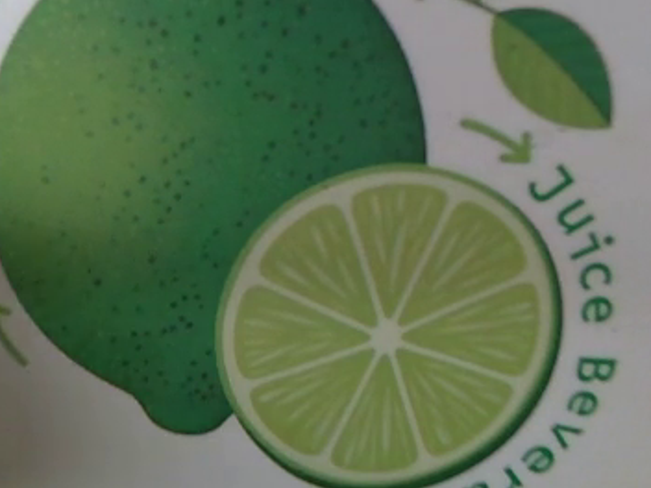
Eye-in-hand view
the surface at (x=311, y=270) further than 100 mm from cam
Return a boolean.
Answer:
False
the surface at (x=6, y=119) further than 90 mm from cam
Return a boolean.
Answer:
False
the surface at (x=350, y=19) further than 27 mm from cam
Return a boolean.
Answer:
True
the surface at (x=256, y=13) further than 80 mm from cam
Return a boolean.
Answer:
False
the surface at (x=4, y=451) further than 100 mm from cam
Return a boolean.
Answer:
False
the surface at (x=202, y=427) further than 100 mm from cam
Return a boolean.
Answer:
False
